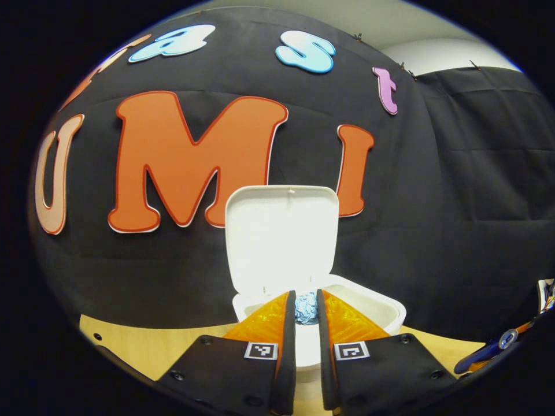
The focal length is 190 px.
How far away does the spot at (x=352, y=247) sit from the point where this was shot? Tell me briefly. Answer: Roughly 50.7 centimetres from the viewpoint.
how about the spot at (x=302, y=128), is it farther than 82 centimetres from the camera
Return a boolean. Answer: false
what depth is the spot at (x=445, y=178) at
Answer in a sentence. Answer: Its depth is about 54.1 centimetres.
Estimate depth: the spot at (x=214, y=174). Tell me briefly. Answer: Roughly 32.3 centimetres from the viewpoint.
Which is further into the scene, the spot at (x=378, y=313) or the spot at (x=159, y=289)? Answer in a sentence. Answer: It would be the spot at (x=159, y=289).
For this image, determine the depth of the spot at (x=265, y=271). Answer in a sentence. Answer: I'd say 26.7 centimetres.
